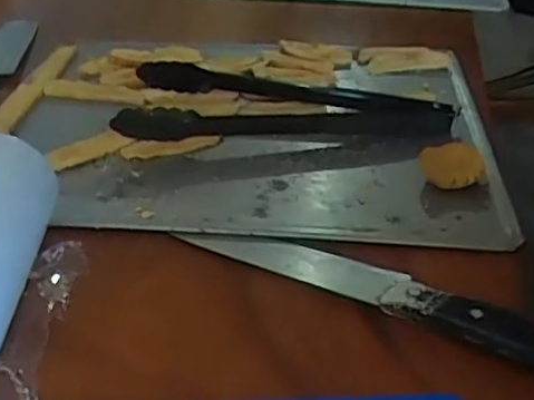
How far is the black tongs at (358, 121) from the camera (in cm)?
57.8
